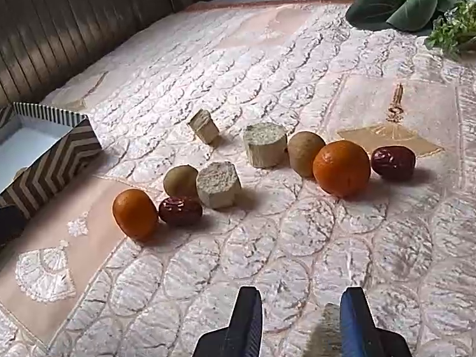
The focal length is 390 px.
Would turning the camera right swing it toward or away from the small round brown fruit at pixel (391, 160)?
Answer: toward
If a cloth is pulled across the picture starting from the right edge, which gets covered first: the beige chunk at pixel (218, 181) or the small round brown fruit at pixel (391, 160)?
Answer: the small round brown fruit
